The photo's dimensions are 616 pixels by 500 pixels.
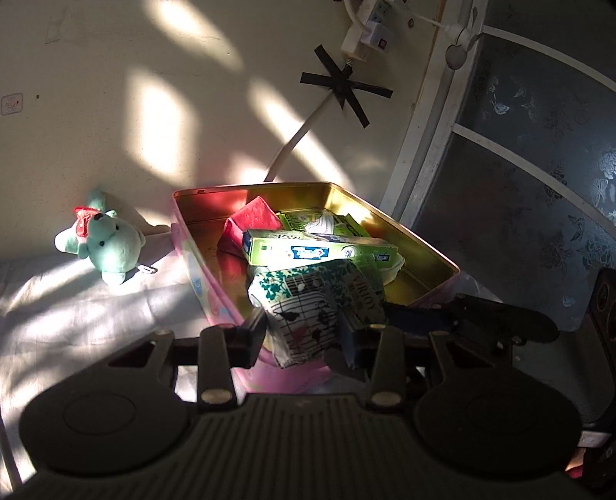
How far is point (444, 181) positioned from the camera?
0.623 metres

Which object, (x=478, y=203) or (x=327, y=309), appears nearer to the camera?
(x=327, y=309)

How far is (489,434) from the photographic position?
4.0 cm

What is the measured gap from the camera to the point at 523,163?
17.52 inches

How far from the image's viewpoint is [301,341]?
14.0cm

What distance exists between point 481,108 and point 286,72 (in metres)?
0.449

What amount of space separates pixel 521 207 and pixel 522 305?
0.221 meters

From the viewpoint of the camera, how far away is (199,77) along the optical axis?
30.4 centimetres

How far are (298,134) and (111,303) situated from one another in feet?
1.224

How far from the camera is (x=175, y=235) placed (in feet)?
1.159

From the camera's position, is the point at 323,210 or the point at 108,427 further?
the point at 323,210

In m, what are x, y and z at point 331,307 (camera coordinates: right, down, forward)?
(0.017, 0.031, 0.150)

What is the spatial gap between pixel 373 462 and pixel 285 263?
0.270m

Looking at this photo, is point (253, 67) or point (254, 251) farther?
point (253, 67)

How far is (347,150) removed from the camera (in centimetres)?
53.8

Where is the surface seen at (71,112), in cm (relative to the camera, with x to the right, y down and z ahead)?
(-26.8, -15.9, 22.7)

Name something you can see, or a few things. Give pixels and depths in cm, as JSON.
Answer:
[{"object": "pink tin", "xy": [216, 296], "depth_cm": 23.6}, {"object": "bed", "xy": [77, 307], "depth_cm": 23.7}]

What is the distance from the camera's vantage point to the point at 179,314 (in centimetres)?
27.6
